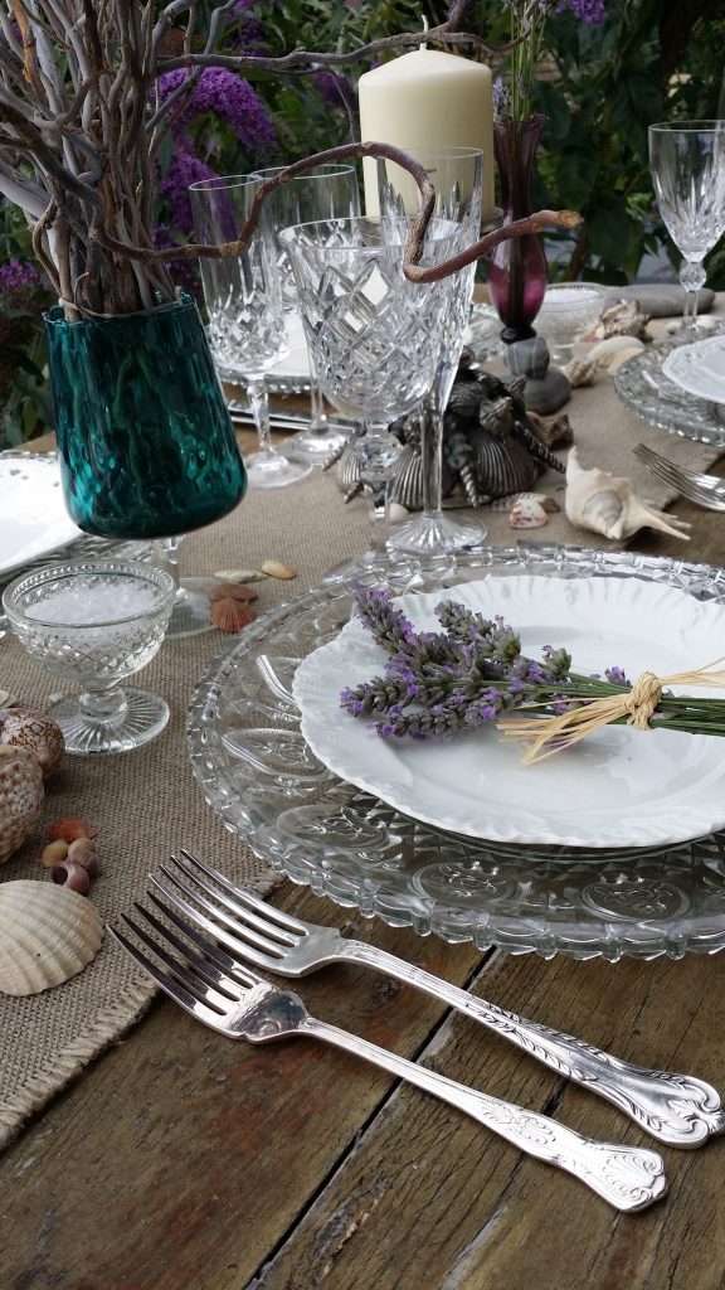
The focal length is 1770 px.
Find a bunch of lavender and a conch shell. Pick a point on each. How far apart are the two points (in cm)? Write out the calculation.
Bunch of lavender: at (447, 673), depth ≈ 69.2 cm
Conch shell: at (612, 504), depth ≈ 91.4 cm
Difference in the image plane ≈ 12.7 cm
Depth difference = 91.4 − 69.2 = 22.2 cm
Straight-line distance = √(difference in the image plane² + depth difference²) = √(12.7² + 22.2²) = 25.6 cm
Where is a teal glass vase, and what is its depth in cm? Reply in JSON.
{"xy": [142, 422], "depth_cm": 77.7}
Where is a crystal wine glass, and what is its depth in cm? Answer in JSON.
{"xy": [467, 213], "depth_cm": 86.5}
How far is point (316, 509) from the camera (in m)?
1.003
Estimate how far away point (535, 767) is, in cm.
67.8
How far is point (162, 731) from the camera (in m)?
0.777
